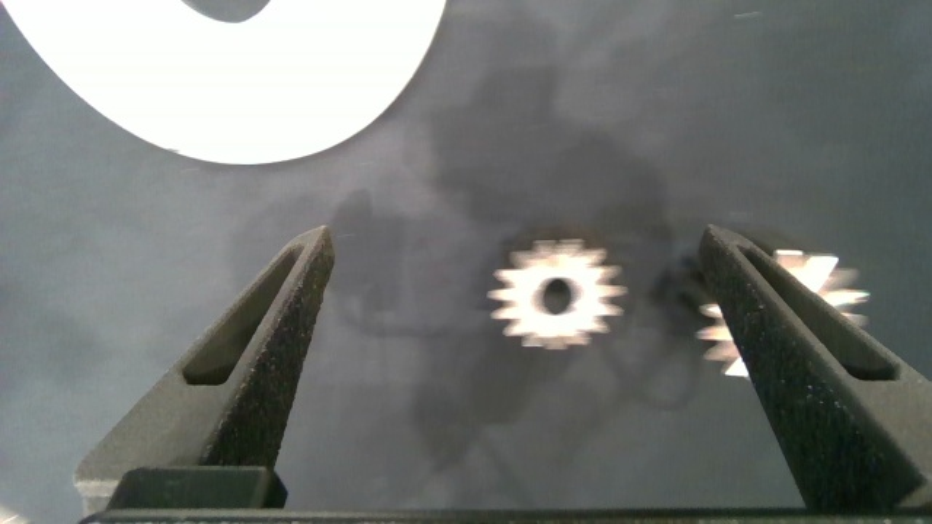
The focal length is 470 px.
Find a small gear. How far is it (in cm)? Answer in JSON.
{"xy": [561, 261], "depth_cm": 15.6}
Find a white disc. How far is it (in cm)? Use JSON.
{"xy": [251, 92], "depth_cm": 15.7}
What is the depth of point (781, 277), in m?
0.102
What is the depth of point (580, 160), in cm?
16.7
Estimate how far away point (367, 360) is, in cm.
20.0
